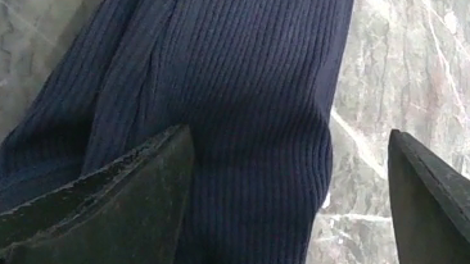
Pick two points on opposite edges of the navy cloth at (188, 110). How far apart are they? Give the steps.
True span ≈ 7.7 cm
Edges: (48, 79), (330, 142)
Span in pixels = √((330 − 48)² + (142 − 79)²) = 289 px
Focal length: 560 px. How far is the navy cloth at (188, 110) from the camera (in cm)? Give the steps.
Depth = focal length × true span ÷ span in pixels = 560 × 7.7 ÷ 289 = 14.9 cm
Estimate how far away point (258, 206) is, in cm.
15.0
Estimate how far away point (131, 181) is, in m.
0.10
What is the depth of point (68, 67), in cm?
12.5
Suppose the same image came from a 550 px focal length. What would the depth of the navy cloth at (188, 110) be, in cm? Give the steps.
Depth = focal length × true span ÷ span in pixels = 550 × 7.7 ÷ 289 = 14.7 cm
